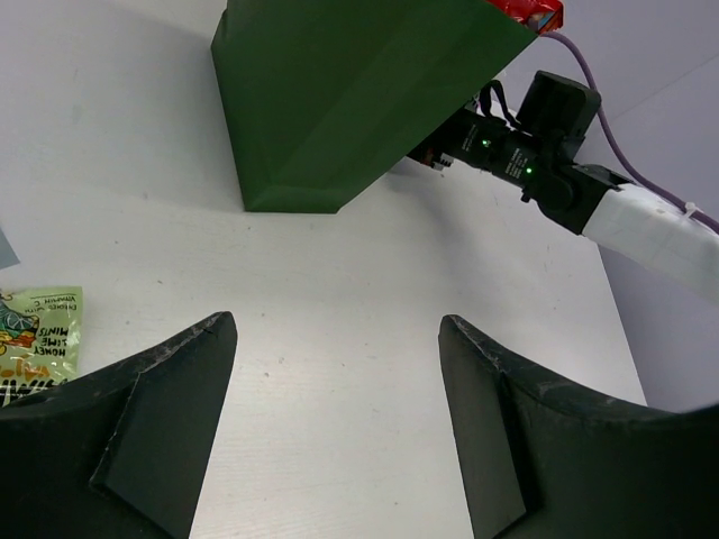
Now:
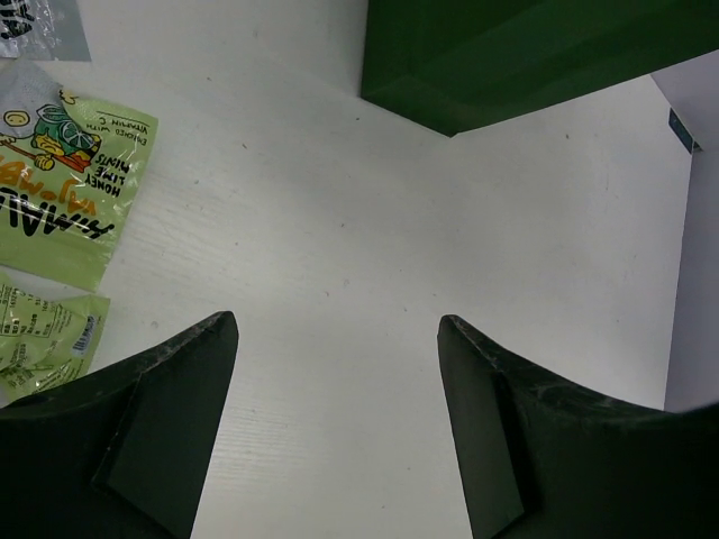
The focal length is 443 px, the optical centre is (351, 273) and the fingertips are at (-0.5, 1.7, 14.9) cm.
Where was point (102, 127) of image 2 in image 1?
[38, 308]
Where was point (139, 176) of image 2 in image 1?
[78, 334]
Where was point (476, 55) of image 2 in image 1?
[310, 156]
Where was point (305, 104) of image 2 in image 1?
[201, 233]
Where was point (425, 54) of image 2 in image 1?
[275, 167]
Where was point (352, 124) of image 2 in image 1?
[246, 233]
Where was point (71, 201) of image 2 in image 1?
[26, 371]
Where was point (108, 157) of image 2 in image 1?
[48, 328]
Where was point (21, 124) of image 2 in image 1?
out of view
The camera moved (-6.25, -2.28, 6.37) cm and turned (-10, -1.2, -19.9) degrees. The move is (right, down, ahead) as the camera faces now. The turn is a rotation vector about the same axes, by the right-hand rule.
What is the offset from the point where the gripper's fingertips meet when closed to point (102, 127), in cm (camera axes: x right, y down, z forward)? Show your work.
Match in image 1: (38, 308)
Lens distortion: small, but there's too little parallax to triangulate reliably
Depth by eye ≈ 23.3 cm
Right of the camera ≈ -13.2 cm
Down from the camera ≈ -7.8 cm
From the fingertips = (right, down, depth) - fingertips = (-13.2, -7.8, 23.3) - (-0.5, 1.7, 14.9) = (-12.7, -9.5, 8.4) cm
Would closing now pinch that exact spot? no
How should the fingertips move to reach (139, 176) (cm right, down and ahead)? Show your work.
Match in image 1: (78, 334)
Lens distortion: too large to triangulate
Depth by eye ≈ 25.3 cm
Right of the camera = (x - centre x) × depth / focal length = (139 - 351) × 25.3 / 443 = -12.1 cm
Down from the camera = (y - centre y) × depth / focal length = (176 - 273) × 25.3 / 443 = -5.5 cm
From the fingertips = (right, down, depth) - fingertips = (-12.1, -5.5, 25.3) - (-0.5, 1.7, 14.9) = (-11.6, -7.2, 10.4) cm
Would closing now pinch that exact spot? no
